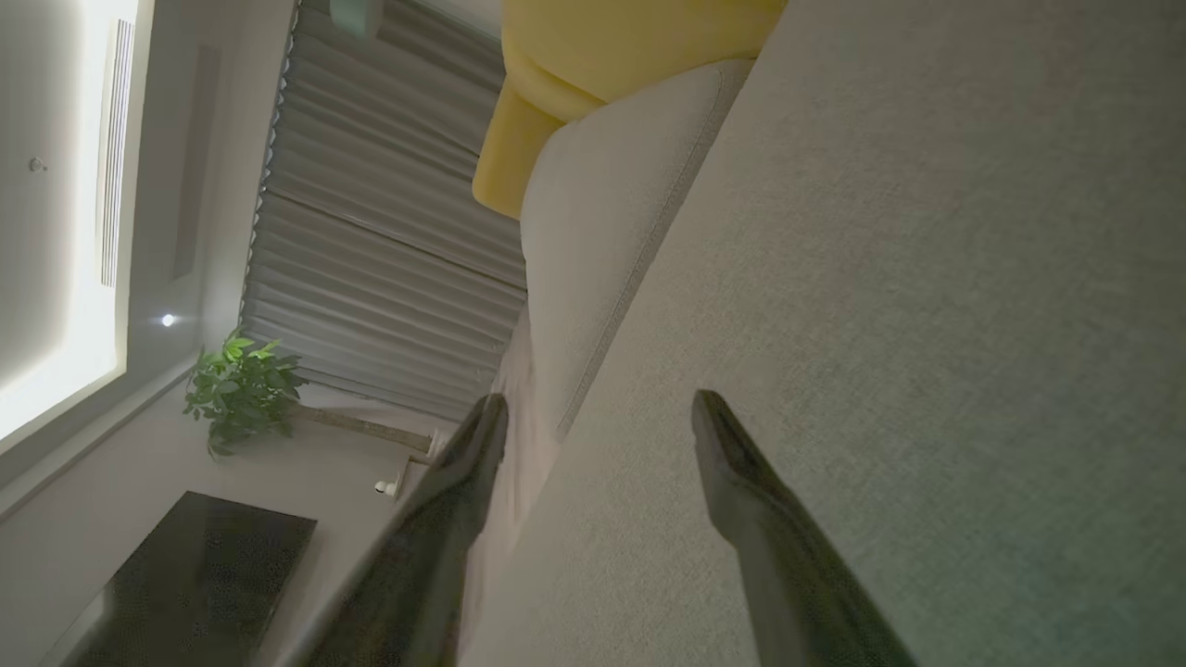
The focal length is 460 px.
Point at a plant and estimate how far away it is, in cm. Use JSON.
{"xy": [240, 389], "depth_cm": 291.1}
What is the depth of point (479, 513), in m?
0.084
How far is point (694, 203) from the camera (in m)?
0.352
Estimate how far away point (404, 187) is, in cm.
334.6
